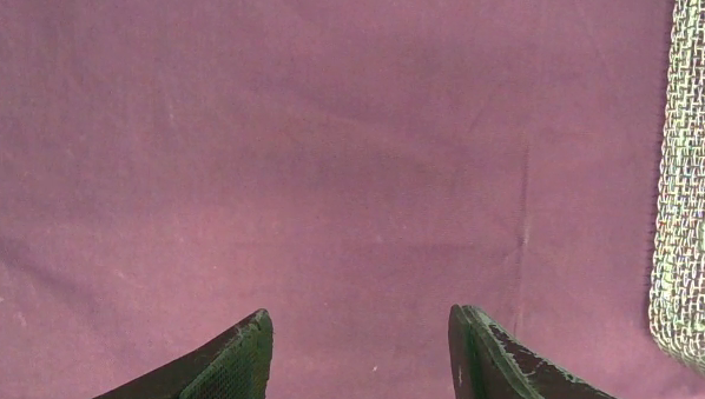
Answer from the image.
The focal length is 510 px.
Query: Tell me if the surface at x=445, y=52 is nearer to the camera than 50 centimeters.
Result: yes
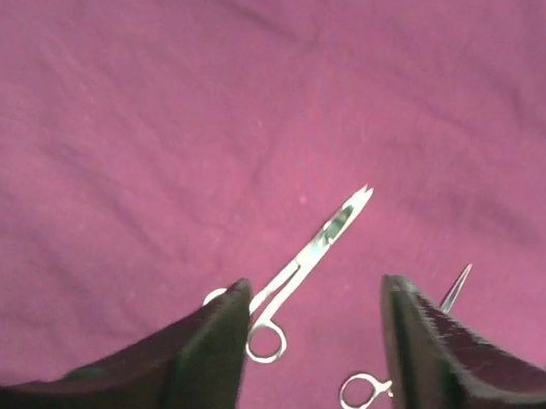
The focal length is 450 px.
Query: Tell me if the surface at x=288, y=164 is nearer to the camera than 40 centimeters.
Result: yes
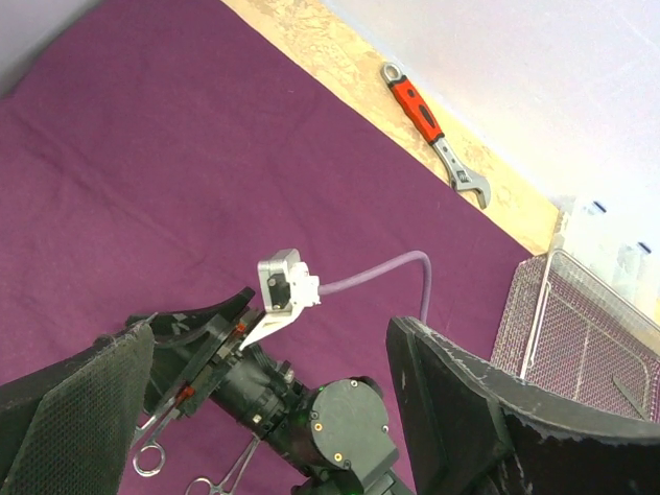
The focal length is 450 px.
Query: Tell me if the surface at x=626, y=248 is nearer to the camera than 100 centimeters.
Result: yes
